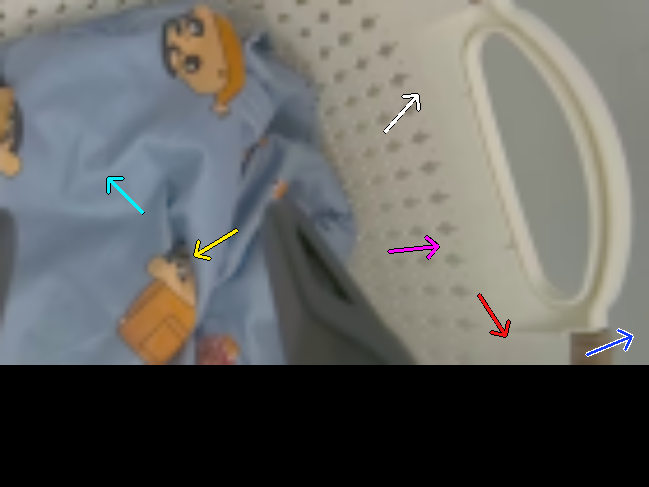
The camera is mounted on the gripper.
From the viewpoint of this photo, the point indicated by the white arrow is 25.6 cm away.
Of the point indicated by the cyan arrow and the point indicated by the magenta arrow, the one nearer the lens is the point indicated by the cyan arrow.
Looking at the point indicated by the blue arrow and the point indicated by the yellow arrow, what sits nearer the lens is the point indicated by the yellow arrow.
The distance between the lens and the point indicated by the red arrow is 24.7 cm.
